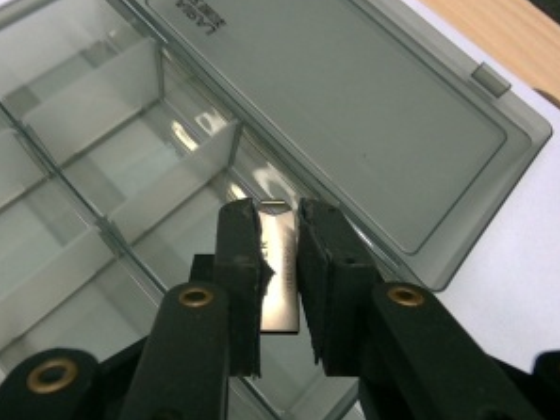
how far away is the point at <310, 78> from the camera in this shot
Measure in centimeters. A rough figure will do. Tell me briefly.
Looks like 21 centimeters.
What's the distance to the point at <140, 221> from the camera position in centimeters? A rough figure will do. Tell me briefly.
16 centimeters, roughly.
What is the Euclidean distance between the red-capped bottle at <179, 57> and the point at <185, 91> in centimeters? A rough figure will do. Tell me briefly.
I don't see any red-capped bottle in this image.
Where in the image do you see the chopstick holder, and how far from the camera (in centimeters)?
This photo doesn't show any chopstick holder.
